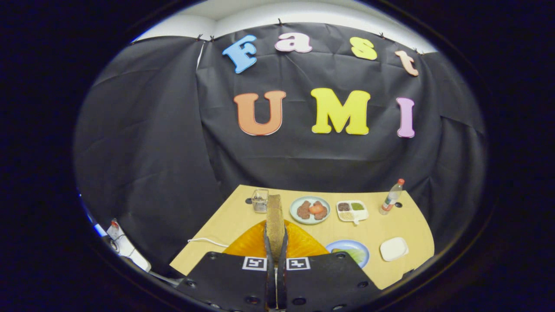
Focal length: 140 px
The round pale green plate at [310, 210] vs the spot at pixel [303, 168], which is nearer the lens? the round pale green plate at [310, 210]
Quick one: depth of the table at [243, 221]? 58.6 cm
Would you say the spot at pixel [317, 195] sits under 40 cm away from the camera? no
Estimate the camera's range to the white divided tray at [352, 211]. 58.6 cm
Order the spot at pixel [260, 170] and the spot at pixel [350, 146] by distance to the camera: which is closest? the spot at pixel [350, 146]
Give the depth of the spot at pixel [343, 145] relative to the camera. 79.5 cm
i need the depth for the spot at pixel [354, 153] 79.6 cm
